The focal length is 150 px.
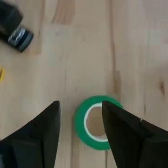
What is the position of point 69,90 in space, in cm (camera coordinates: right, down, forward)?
(-1.9, 0.8, 20.1)

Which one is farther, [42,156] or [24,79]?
[24,79]

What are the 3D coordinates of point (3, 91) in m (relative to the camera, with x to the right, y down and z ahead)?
(-0.103, 0.009, 0.186)

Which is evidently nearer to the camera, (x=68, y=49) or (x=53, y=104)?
(x=53, y=104)

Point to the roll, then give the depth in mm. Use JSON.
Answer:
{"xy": [96, 122], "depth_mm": 184}

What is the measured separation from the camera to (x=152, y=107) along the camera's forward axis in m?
0.218

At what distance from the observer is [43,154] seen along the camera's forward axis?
0.194 feet

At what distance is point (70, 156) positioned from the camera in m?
0.186

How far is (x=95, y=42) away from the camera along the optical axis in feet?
0.724

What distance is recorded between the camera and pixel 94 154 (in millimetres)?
192

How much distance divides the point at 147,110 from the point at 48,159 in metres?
0.180

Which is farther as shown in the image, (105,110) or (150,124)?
(105,110)

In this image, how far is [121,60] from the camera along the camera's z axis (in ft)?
0.729

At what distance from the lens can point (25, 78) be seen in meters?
0.193

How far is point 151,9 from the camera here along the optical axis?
248 mm

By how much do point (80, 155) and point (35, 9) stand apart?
0.210m

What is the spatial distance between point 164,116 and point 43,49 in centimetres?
19.0

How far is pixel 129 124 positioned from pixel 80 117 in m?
0.107
